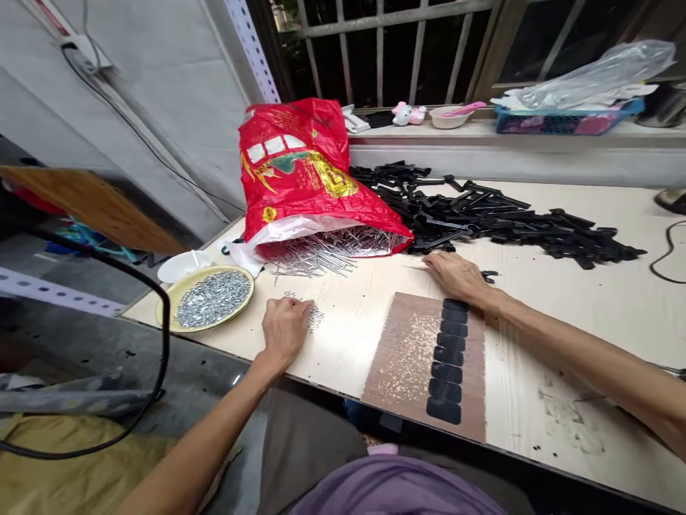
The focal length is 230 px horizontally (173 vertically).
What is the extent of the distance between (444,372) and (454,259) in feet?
0.75

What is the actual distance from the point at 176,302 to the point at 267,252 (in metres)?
0.22

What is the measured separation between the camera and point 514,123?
0.54 m

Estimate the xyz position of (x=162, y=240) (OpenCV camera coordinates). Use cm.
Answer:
(-97.3, -12.5, 122.3)

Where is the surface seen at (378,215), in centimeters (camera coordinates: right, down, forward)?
(7.3, -11.4, 45.8)

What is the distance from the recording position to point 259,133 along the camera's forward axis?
0.57 m

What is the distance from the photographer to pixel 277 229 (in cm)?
44.8

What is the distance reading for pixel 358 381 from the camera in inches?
13.10

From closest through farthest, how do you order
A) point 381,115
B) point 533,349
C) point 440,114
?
point 533,349 < point 440,114 < point 381,115

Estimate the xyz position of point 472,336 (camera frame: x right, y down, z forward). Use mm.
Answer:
(201, 163, 348)

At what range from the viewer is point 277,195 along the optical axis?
55.4cm

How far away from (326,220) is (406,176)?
17.84 inches

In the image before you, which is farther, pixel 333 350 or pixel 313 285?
pixel 313 285

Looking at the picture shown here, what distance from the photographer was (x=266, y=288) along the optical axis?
1.592 feet

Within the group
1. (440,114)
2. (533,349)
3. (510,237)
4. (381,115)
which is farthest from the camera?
(381,115)

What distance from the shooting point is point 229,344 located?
397 millimetres

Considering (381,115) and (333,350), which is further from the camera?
(381,115)

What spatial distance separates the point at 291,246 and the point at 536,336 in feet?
1.59

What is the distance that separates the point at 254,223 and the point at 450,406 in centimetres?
53.1

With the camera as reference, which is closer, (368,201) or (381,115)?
(368,201)

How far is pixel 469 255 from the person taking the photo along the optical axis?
489mm

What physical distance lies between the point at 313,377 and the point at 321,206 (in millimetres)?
422

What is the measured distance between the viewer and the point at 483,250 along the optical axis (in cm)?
49.7
